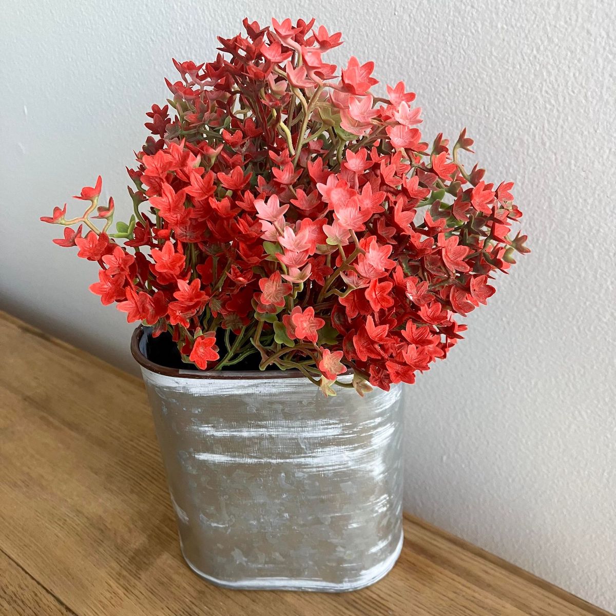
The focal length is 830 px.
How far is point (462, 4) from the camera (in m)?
0.491
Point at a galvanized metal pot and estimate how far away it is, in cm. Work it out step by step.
Pixel: (280, 477)
Endpoints: (132, 349), (400, 549)
Size in pixels = sqrt((400 - 132)**2 + (549 - 349)**2) = 334 px
Real size ~ 19.4 cm
Distance = focal length * real size / size in pixels = 830 * 19.4 / 334 = 48.2 cm
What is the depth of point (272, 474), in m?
0.476
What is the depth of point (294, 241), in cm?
36.6
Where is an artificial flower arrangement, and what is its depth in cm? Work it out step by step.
Pixel: (300, 218)
Endpoints: (56, 207), (511, 263)
Size in pixels = sqrt((511 - 56)**2 + (263 - 207)**2) = 458 px
Real size ~ 22.3 cm
Distance = focal length * real size / size in pixels = 830 * 22.3 / 458 = 40.4 cm
